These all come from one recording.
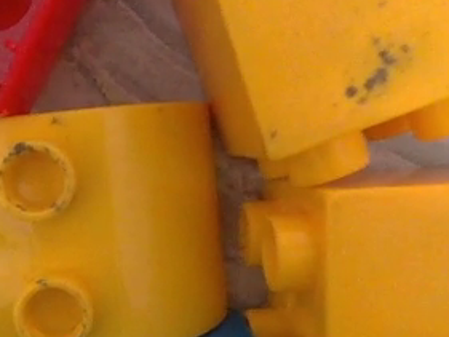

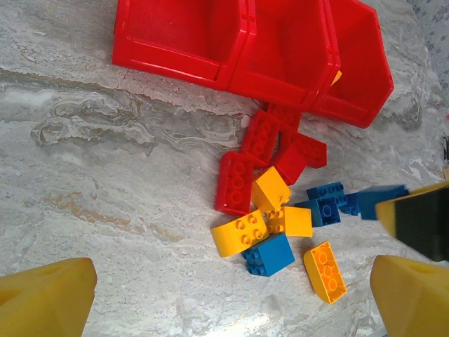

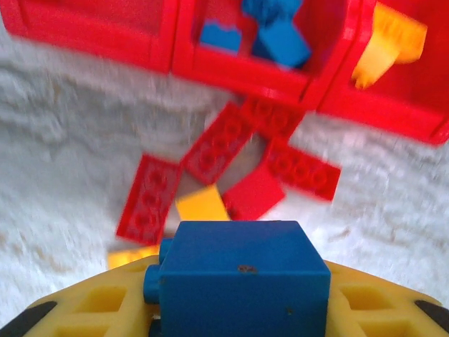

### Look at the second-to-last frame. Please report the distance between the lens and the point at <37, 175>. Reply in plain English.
22.9 cm or so.

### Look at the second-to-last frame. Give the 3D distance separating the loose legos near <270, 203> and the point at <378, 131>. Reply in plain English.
Roughly 30.3 cm in a straight line.

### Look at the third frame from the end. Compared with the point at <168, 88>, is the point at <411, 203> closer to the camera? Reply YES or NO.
YES.

